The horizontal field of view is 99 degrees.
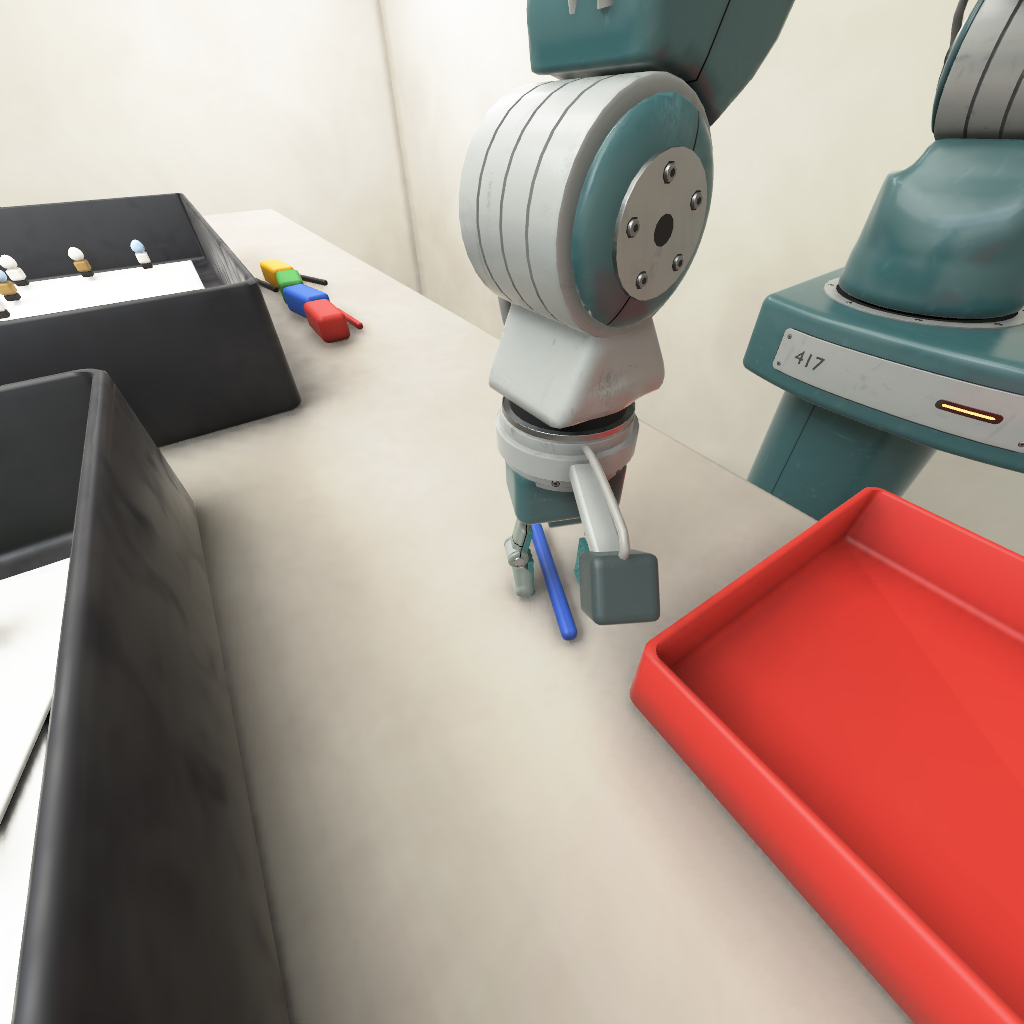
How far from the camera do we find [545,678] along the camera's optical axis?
25.0 cm

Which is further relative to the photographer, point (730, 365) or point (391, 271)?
point (391, 271)

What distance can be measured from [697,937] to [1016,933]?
0.119m

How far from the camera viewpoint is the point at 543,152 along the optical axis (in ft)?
0.410

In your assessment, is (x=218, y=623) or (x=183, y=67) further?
(x=183, y=67)

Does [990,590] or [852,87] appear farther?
[852,87]

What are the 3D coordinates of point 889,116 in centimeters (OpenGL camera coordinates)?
(70.0, 73.4, -81.2)

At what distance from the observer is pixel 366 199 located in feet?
7.834

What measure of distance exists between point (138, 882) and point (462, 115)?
2447 millimetres

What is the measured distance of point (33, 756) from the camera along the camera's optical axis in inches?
8.26

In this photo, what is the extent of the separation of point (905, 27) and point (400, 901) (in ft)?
4.463

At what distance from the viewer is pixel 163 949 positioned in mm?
111

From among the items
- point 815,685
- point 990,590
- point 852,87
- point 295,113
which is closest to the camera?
point 815,685

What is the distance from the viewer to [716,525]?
33.9 centimetres

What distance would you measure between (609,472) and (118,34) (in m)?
2.787

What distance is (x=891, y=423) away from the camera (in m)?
0.390

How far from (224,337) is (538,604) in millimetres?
385

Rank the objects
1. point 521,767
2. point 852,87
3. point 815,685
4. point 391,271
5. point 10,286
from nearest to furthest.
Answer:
point 521,767 < point 815,685 < point 10,286 < point 852,87 < point 391,271

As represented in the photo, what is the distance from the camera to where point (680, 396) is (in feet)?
4.750

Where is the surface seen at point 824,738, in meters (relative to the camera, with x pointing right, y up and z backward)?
(0.156, -0.113, -0.218)

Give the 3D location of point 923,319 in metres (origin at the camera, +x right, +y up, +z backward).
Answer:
(0.362, 0.169, -0.385)

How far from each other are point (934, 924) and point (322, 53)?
3.068m

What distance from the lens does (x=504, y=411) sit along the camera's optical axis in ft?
0.662
